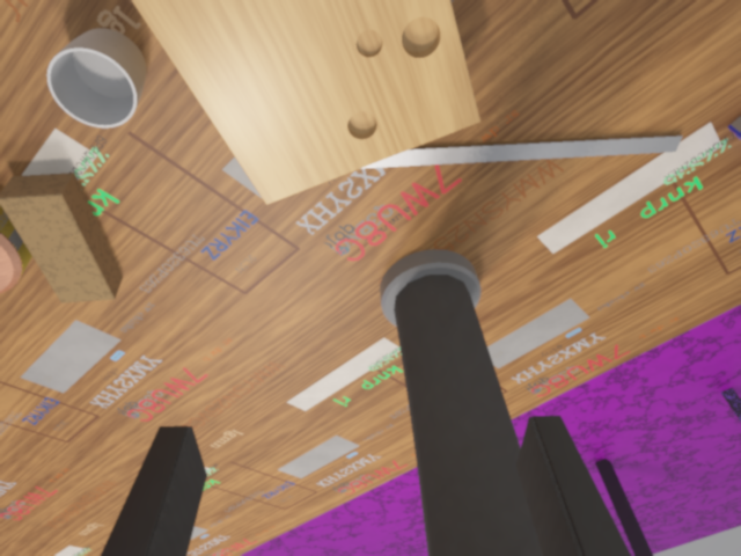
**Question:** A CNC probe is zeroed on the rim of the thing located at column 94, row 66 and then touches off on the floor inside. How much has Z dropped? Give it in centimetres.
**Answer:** About 3 centimetres.

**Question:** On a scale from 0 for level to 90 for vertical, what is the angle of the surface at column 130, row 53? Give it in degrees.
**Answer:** About 85 deg.

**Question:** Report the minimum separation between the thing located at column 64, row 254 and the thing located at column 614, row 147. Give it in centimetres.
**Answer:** About 14 centimetres.

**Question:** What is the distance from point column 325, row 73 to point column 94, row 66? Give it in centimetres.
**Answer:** About 15 centimetres.

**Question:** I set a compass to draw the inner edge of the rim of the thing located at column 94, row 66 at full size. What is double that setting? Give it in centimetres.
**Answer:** About 4 centimetres.

